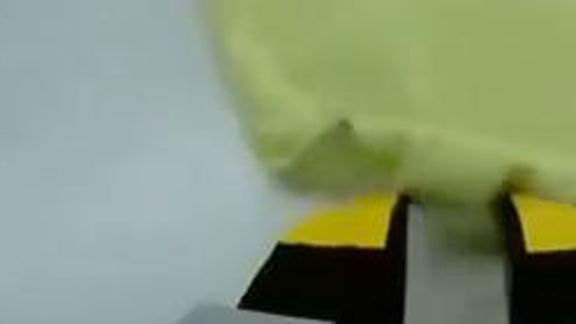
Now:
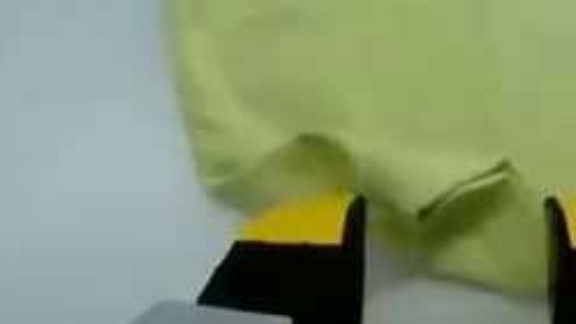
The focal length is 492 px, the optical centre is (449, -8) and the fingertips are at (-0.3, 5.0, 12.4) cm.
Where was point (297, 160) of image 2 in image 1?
[350, 139]
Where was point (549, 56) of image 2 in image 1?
out of view
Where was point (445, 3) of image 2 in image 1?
out of view
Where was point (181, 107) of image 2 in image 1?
[233, 99]
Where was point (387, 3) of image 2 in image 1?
out of view
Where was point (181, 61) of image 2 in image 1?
[228, 56]
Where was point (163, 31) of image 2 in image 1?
[205, 32]
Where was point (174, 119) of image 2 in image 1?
[226, 111]
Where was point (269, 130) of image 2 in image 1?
[322, 109]
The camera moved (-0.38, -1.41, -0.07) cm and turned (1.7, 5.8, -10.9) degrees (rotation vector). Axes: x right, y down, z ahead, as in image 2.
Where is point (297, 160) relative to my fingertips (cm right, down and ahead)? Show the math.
Match in image 1: (350, 139)
Lens distortion: too large to triangulate
Depth: about 14.8 cm
Right of the camera: about -5.0 cm
Down from the camera: about 5.5 cm
Offset = (right, down, depth) - fingertips = (-5.0, 5.5, 14.8) - (-0.3, 5.0, 12.4) = (-4.7, 0.5, 2.4) cm
Would closing now pinch that exact spot? no
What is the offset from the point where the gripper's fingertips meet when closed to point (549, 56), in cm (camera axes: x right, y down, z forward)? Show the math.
Match in image 1: out of view, so can't triangulate
Depth: about 21.2 cm
Right of the camera = (x - centre x) * depth / focal length = (549 - 449) * 21.2 / 492 = 4.3 cm
Down from the camera = (y - centre y) * depth / focal length = (56 - (-8)) * 21.2 / 492 = 2.8 cm
Offset = (right, down, depth) - fingertips = (4.3, 2.8, 21.2) - (-0.3, 5.0, 12.4) = (4.6, -2.2, 8.8) cm
Would closing now pinch that exact spot? no
